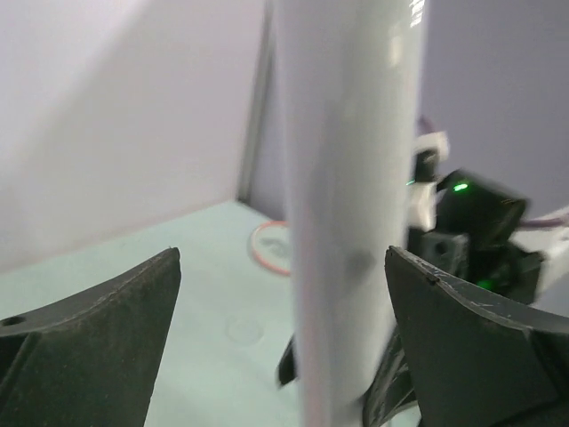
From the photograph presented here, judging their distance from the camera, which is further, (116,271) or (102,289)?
(116,271)

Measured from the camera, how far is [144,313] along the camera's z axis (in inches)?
4.39

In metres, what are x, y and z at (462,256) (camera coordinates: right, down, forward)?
(0.111, 0.026, 0.219)

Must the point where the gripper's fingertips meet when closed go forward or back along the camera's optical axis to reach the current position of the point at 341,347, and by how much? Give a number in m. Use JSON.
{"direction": "forward", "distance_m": 0.020}

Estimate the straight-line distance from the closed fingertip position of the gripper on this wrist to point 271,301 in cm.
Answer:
57.8

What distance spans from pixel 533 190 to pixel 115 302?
79.0cm

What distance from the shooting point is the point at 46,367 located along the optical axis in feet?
0.219

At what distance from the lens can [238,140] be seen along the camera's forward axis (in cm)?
101.1

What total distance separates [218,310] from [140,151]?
1.279 ft

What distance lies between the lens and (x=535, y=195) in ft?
2.211

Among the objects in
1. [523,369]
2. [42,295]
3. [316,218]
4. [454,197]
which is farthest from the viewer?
[42,295]

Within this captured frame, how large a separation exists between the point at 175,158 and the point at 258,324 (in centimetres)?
45.5

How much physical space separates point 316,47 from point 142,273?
3.92 inches

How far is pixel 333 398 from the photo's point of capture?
0.180m

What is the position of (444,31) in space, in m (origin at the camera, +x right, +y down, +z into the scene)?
(0.316, -0.372, 0.694)

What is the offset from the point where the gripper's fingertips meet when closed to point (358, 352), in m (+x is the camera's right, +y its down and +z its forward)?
(0.037, 0.051, 0.024)

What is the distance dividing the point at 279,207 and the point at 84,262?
0.555m

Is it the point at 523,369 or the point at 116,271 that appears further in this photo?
the point at 116,271

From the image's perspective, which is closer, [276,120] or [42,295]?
[42,295]

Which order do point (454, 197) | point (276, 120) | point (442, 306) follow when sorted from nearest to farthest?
point (442, 306) → point (454, 197) → point (276, 120)

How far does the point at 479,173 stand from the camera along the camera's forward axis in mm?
723

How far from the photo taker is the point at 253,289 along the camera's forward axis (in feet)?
2.381

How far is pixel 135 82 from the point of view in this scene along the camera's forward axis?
689 millimetres

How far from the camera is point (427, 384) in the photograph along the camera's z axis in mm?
108

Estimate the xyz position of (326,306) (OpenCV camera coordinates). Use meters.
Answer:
(0.018, 0.042, 0.161)

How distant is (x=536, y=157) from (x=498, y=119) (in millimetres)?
102

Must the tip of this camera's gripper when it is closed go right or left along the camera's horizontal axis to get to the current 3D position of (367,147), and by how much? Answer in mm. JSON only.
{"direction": "right", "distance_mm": 33}
